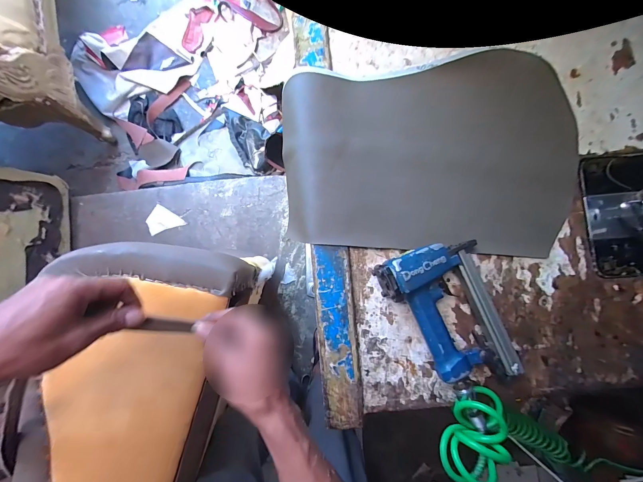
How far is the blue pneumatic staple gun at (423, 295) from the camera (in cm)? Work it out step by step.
Edge pixels: (421, 247), (468, 377)
True span: about 18.3 cm
Apparent span = sqrt((468 - 421)^2 + (377 - 247)^2) = 138 px
Focal length: about 280 px
Depth = focal length * true span / apparent span = 280 * 18.3 / 138 = 37.1 cm
